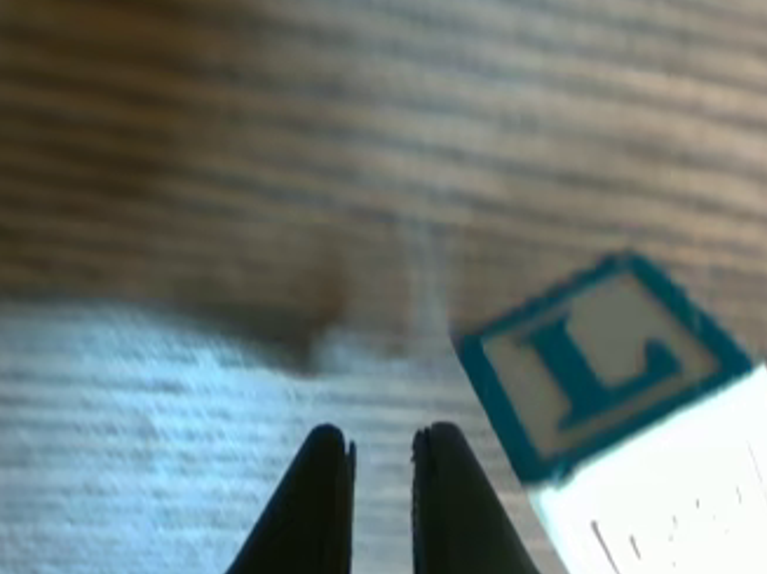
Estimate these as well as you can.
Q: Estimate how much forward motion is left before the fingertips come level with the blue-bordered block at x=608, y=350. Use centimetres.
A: Approximately 0.6cm.
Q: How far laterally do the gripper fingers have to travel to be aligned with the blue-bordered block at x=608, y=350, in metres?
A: That's 0.030m to the right.
